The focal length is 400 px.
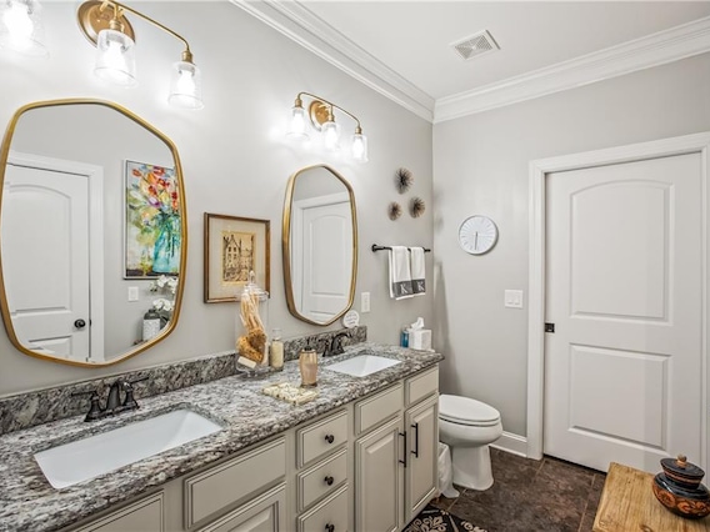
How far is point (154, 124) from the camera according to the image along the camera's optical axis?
4.95 ft

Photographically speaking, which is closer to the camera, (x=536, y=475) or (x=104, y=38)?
(x=104, y=38)

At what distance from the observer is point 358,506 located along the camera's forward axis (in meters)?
1.61

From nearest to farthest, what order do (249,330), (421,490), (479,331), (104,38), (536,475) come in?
(104,38), (249,330), (421,490), (536,475), (479,331)

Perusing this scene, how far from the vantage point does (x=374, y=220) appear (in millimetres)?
2604

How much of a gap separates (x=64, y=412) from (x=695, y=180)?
320 cm

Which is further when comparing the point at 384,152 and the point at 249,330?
the point at 384,152

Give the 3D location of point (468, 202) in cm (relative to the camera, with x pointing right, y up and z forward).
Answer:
(88, 49, 307)

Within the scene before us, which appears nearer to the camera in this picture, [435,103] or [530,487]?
[530,487]

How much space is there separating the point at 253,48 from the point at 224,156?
571 millimetres

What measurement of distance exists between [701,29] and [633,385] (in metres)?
2.09

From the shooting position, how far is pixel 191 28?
5.35 ft

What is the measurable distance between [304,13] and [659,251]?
2454 mm

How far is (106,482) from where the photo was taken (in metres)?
0.88

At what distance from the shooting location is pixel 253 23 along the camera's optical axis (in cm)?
187

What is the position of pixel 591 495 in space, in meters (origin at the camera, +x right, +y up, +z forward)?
(1.40, -1.36, 2.35)

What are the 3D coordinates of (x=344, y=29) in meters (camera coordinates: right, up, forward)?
(-0.06, 1.32, 2.21)

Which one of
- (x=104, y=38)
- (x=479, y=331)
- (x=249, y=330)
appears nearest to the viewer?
(x=104, y=38)

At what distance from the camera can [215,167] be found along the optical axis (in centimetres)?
171

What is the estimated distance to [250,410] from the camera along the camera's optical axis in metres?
1.32

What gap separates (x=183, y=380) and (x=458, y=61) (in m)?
2.43

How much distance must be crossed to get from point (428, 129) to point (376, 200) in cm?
97

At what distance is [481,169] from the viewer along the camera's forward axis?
301 cm
